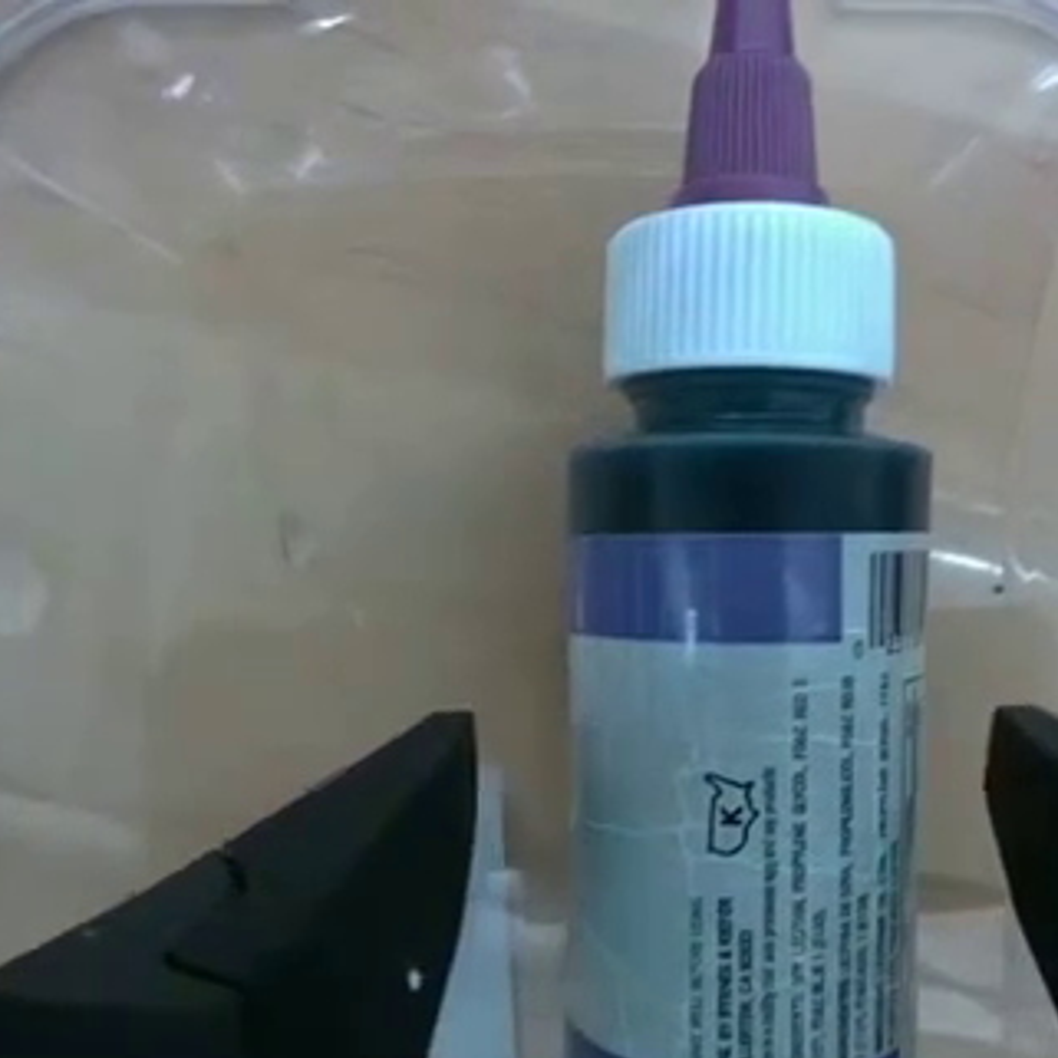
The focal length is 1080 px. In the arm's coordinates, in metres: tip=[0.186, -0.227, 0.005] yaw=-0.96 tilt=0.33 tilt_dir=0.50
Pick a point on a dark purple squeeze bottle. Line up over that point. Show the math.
Dark purple squeeze bottle: at (743, 743)
Spot straight below the gripper: (758, 770)
Error right in the picture ≈ -0.004 m
Error up in the picture ≈ 0.006 m
Picture right, in the arm's axes = (cos(yaw), sin(yaw)) = (cos(-0.96), sin(-0.96)) = (0.574, -0.819)
Picture up, in the arm's axes = (-sin(yaw), cos(yaw)) = (0.819, 0.574)
Move = error right · picture right + error up · picture up = -0.004 · (0.574, -0.819) + 0.006 · (0.819, 0.574) = (0.003, 0.007) m
New position = tip + move = (0.186, -0.227) + (0.003, 0.007) = (0.189, -0.220) m
Length of the move = √(0.003² + 0.007²) = 0.008 m
Lined up before the move (within 0.02 m)? 0.008 < 0.02, so yes
